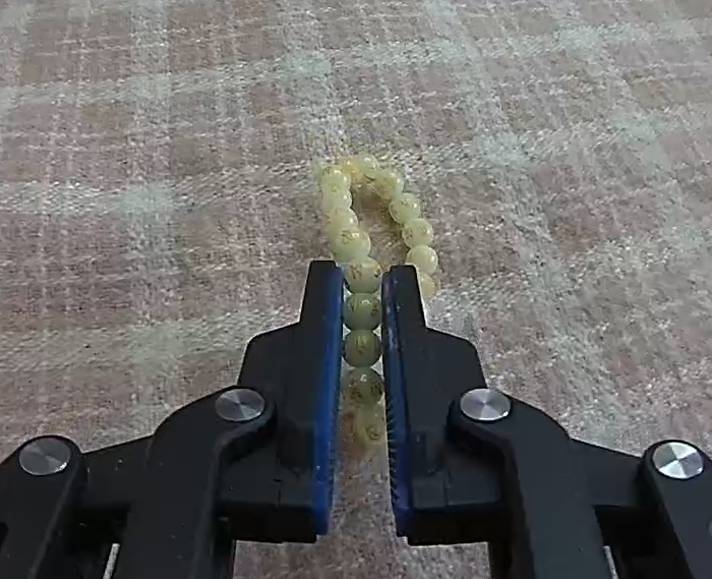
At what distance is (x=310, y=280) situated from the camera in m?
0.12

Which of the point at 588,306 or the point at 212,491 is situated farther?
the point at 588,306

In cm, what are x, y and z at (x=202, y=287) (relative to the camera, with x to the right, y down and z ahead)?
(-3.6, 0.0, 14.6)

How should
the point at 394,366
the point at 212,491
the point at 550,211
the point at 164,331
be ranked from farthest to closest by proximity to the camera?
the point at 550,211 → the point at 164,331 → the point at 394,366 → the point at 212,491

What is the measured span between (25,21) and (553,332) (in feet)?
0.62

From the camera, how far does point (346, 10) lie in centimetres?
18.9

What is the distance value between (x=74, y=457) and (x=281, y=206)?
0.312 feet

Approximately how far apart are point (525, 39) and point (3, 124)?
0.551 ft

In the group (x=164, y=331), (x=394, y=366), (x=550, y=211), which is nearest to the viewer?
(x=394, y=366)

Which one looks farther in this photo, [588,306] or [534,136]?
[534,136]

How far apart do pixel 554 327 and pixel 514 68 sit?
0.09 m

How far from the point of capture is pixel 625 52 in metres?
0.19

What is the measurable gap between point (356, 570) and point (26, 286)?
0.326ft

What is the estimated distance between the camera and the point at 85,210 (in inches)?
5.88

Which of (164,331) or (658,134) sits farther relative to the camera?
(658,134)

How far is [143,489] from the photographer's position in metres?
0.07

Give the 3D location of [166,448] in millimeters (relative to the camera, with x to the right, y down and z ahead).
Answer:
(-24, 21, 77)

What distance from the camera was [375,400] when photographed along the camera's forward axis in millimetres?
119

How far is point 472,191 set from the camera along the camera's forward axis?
6.40 inches

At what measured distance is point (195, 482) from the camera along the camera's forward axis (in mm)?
72

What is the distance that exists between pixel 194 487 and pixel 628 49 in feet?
0.64

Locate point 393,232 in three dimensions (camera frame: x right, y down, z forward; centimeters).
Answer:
(0.9, -1.4, 15.7)

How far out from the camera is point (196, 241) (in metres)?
0.15
